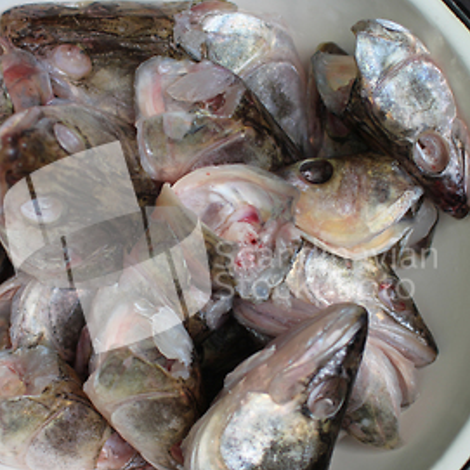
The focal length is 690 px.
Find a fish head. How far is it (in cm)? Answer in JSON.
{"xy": [352, 203], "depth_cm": 29.1}
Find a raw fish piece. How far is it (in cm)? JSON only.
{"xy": [274, 429], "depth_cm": 26.3}
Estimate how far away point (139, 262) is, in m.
0.286
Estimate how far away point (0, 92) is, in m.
0.302
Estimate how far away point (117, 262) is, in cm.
29.1
